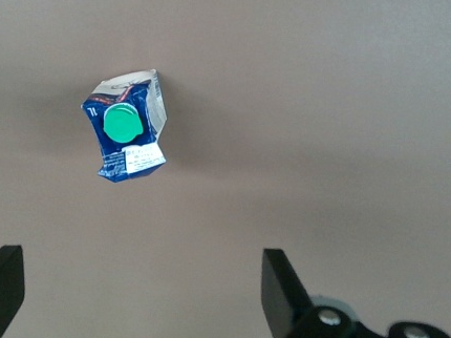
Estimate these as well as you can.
the light milk at (126, 128) from gripper fingertips ... 19.9 centimetres
